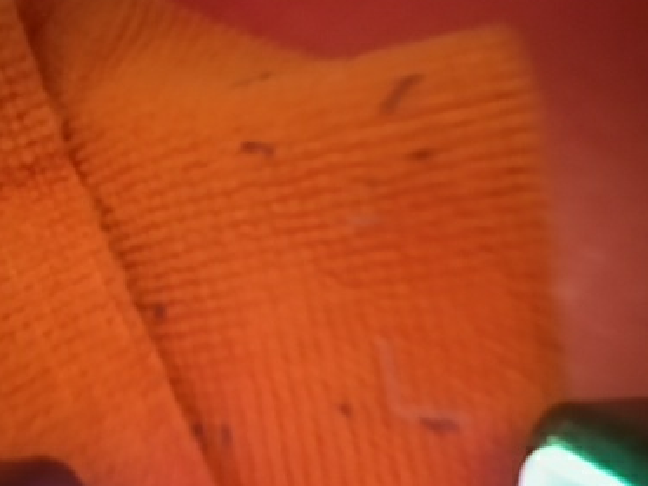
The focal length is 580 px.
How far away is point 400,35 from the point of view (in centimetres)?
9.5

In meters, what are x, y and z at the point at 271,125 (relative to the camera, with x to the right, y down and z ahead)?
(-0.007, -0.016, 0.077)

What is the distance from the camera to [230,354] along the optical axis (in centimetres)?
7.4

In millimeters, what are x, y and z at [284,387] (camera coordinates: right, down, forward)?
(-5, 19, 73)

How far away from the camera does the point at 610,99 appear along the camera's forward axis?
0.09m

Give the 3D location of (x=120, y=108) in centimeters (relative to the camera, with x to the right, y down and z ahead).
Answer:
(-2.8, -1.9, 8.0)

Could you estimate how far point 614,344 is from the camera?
8.2cm

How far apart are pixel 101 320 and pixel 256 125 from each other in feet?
0.11

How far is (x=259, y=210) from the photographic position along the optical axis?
76 mm

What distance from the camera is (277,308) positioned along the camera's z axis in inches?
2.96

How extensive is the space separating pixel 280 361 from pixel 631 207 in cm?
5.9

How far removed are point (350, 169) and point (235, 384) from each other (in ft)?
0.10

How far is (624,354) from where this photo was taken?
0.08 metres

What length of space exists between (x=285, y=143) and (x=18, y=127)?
36 mm

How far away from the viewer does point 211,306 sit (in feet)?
0.25

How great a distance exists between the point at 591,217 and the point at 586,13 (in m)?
0.04

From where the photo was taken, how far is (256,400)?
0.241 feet

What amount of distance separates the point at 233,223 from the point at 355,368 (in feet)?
0.08
